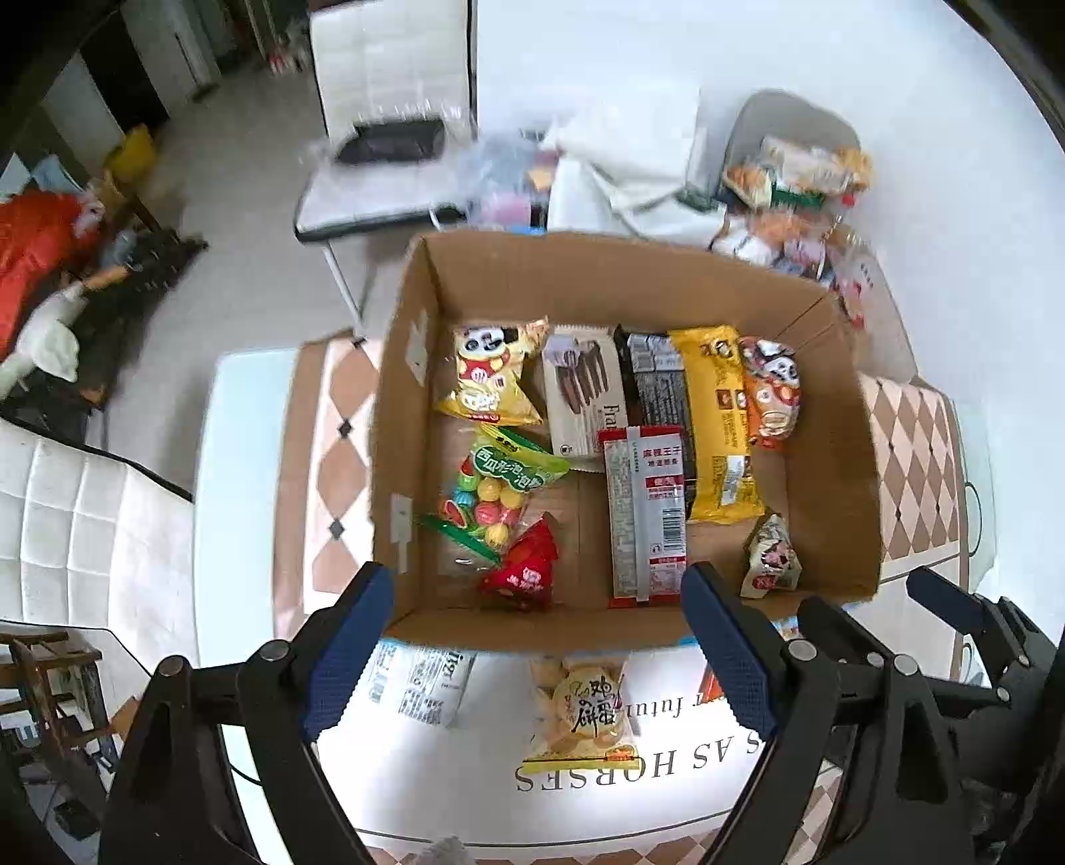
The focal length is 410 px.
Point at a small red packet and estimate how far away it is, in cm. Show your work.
Position in the image: (523, 577)
Edges: (508, 551), (551, 590)
Apparent size = √((551 − 508)² + (590 − 551)²) = 58 px
Actual size ≈ 3.9 cm
Depth = focal length × actual size ÷ apparent size = 410 × 3.9 ÷ 58 = 27.6 cm
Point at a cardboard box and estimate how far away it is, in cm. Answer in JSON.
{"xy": [464, 277], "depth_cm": 27.5}
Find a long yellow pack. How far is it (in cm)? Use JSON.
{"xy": [726, 494], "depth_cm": 28.6}
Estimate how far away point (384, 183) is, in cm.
71.5
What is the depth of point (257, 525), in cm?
28.7
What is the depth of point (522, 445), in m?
0.279
